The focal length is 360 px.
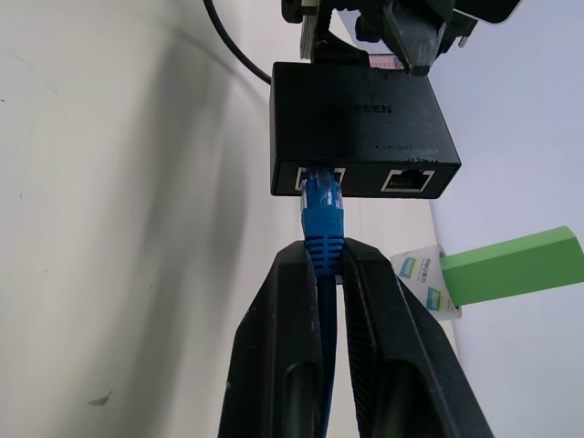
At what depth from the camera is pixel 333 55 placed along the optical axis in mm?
166

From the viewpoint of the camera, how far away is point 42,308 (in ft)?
0.39

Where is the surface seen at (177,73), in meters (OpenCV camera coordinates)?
(-0.066, -0.088, 0.217)

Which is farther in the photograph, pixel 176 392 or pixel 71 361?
pixel 176 392

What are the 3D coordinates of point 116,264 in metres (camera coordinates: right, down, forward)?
(-0.069, 0.018, 0.145)

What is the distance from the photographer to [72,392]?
0.387 ft

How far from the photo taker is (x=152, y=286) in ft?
0.51

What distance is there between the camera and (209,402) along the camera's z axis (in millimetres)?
162

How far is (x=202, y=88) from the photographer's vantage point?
9.18 inches

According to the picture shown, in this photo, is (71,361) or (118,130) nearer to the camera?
(71,361)

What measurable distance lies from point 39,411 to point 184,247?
87 millimetres

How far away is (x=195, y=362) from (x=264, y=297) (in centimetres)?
10.9

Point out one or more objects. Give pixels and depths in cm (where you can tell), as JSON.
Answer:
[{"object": "small black box", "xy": [361, 129], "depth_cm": 12.5}, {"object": "blue Ethernet cable", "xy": [323, 213]}]

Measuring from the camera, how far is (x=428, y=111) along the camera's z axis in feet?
0.44

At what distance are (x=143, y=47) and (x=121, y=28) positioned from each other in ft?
0.04

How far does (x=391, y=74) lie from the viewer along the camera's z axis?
0.14 metres

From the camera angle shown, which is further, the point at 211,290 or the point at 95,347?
the point at 211,290

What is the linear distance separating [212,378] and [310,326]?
0.409 feet
